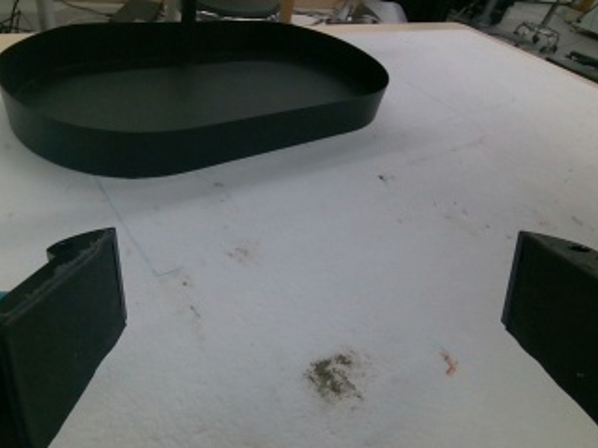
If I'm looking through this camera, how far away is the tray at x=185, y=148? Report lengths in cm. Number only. 23.4
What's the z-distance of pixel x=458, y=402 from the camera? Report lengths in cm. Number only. 17.3
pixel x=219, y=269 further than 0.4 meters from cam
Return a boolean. false
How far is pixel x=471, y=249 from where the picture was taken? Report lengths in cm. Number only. 26.0
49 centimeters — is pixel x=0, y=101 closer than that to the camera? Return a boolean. true
